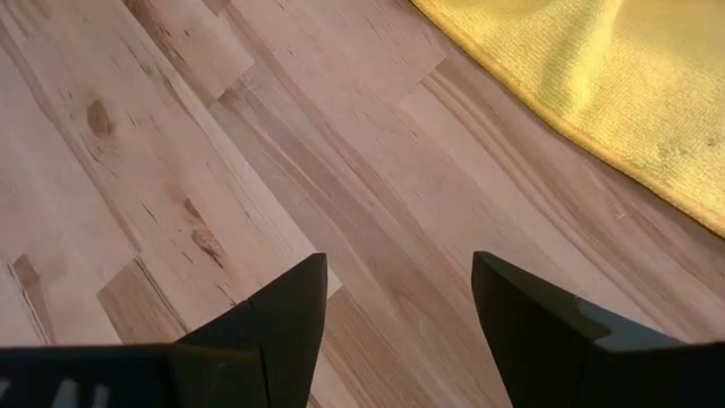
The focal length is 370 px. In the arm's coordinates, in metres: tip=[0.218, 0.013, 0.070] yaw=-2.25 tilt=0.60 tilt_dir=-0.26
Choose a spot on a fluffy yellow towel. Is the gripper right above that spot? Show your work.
Fluffy yellow towel: at (610, 64)
Where the gripper would land: (433, 270)
Error right in the image ≈ 0.092 m
Error up in the image ≈ 0.103 m
Image right, in the arm's axes = (cos(yaw), sin(yaw)) = (cos(-2.25), sin(-2.25)) = (-0.628, -0.778)
Image up, in the arm's axes = (-sin(yaw), cos(yaw)) = (0.778, -0.628)
Move = error right × image right + error up × image up = 0.092 × (-0.628, -0.778) + 0.103 × (0.778, -0.628) = (0.022, -0.136) m
New position = tip + move = (0.218, 0.013) + (0.022, -0.136) = (0.240, -0.123) m
Length of the move = √(0.022² + (-0.136)²) = 0.138 m
Lined up (within 0.02 m)? 0.138 ≥ 0.02, so no
